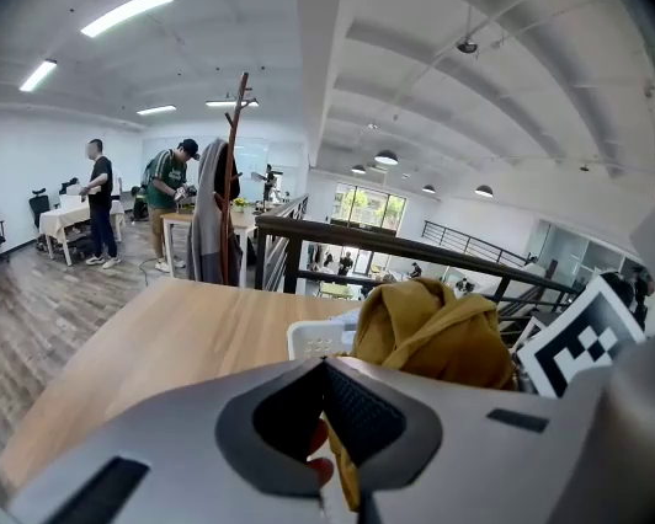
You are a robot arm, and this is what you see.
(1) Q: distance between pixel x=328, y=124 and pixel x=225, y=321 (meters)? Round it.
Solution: 5.61m
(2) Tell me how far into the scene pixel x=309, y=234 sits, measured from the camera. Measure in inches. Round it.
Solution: 30in
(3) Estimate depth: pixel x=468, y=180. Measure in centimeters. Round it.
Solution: 485cm
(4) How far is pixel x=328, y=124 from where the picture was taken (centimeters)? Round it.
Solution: 444cm
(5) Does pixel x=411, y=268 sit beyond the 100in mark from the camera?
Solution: yes
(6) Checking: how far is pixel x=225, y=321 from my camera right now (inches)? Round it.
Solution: 19in
